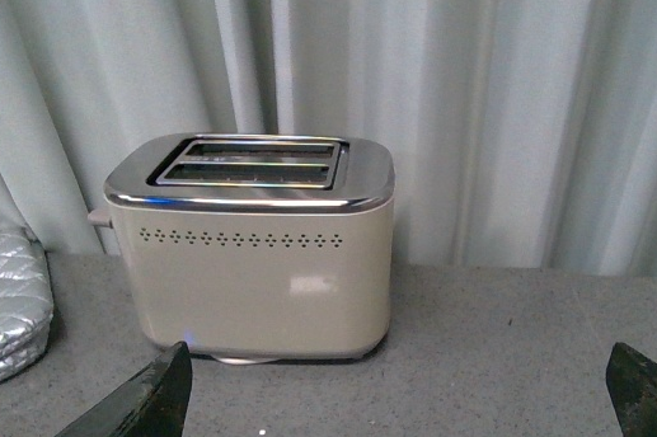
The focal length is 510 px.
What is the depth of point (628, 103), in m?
0.559
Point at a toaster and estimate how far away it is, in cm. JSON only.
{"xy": [254, 236], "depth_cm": 41.0}
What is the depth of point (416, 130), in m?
0.567
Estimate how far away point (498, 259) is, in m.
0.661
